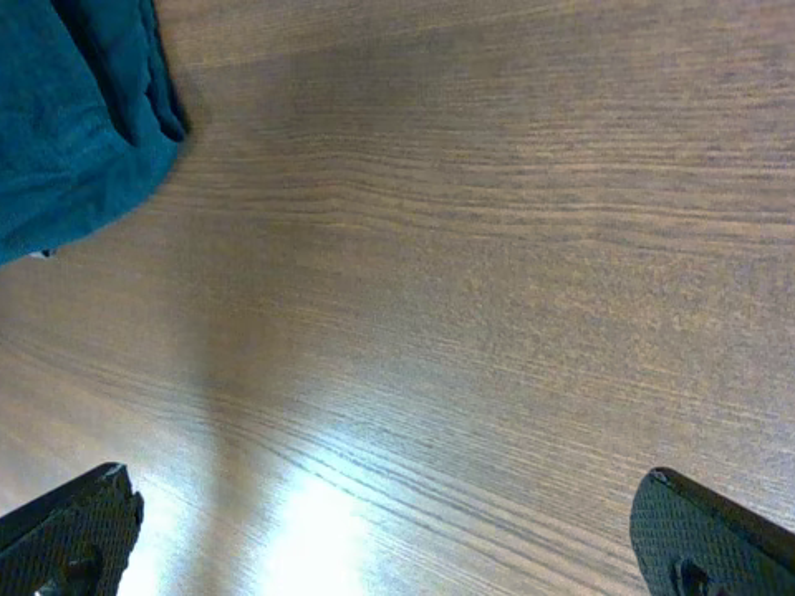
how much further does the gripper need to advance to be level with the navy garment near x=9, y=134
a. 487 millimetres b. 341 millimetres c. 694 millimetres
b
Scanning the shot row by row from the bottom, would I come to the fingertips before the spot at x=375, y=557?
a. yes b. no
b
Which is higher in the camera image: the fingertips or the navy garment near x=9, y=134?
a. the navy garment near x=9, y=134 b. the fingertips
a
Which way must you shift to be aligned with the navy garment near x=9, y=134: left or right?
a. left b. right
a
